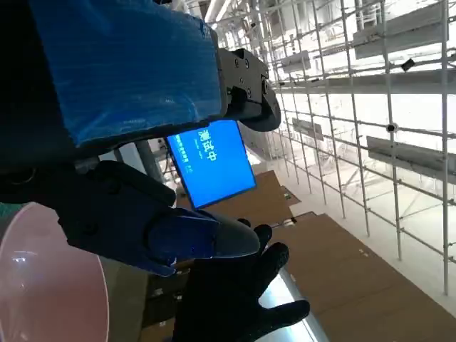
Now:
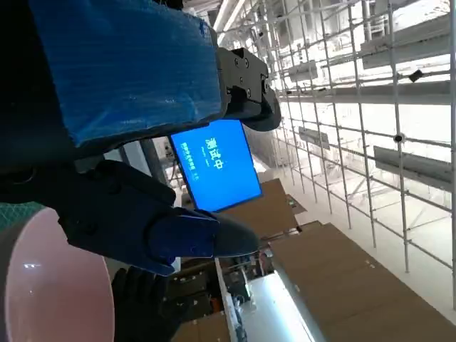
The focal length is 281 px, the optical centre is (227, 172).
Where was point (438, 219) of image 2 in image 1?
[430, 207]
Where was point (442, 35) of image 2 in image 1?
[433, 23]
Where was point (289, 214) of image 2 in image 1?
[284, 206]
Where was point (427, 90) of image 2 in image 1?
[419, 80]
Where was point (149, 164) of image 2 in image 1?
[142, 157]
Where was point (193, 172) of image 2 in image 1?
[186, 164]
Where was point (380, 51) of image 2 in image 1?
[373, 41]
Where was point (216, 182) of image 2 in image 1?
[210, 174]
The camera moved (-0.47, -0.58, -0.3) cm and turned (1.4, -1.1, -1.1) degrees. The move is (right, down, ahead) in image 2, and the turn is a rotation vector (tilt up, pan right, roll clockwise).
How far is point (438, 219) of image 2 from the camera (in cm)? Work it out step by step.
In image 1: (430, 207)
Lens distortion: small
Without the rotation = (430, 207) rotated by (-1.4, 1.1, 1.1) degrees = (438, 219)
Parallax in x = 438 - 438 = 0 px, too small to triangulate
Estimated depth: about 300.2 cm
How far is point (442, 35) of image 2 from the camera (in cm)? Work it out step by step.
In image 1: (433, 23)
Lens distortion: small
Without the rotation = (433, 23) rotated by (-1.4, 1.1, 1.1) degrees = (442, 34)
Parallax in y = 34 - 35 = -1 px, too small to triangulate
Estimated depth: about 232.6 cm
